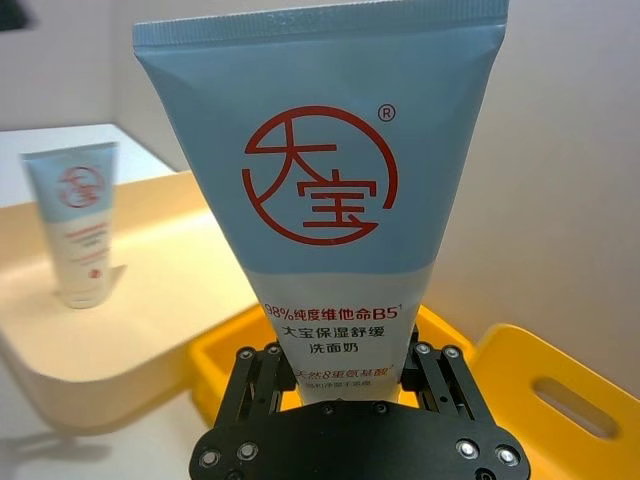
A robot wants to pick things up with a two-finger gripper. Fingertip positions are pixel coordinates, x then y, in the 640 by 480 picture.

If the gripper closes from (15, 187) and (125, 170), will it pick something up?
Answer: Yes

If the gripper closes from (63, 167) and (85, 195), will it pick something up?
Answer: Yes

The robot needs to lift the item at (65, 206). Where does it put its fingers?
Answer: [[18, 191], [126, 171]]

